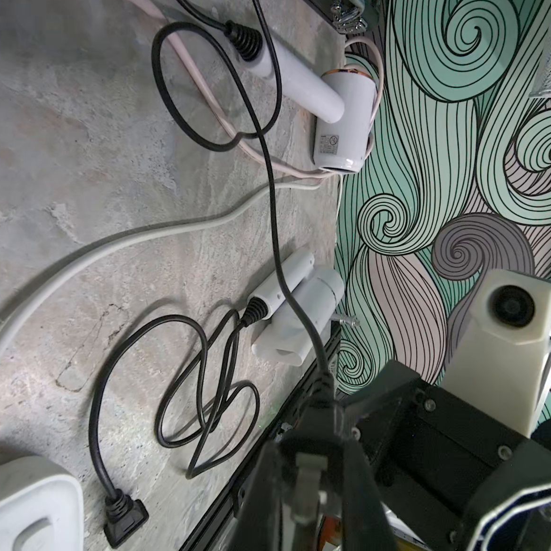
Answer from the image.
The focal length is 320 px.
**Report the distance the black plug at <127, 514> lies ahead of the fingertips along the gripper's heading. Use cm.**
~6.8 centimetres

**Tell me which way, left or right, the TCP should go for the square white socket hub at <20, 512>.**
Left

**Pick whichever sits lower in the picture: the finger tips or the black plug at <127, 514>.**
The black plug at <127, 514>

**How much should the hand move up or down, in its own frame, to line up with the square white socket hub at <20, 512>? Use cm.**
Down 8.0 centimetres

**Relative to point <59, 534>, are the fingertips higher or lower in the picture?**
Higher

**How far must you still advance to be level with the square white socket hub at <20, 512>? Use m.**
~0.027 metres

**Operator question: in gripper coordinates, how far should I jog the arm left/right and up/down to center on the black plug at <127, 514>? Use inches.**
Left 5.2 inches, then down 6.3 inches

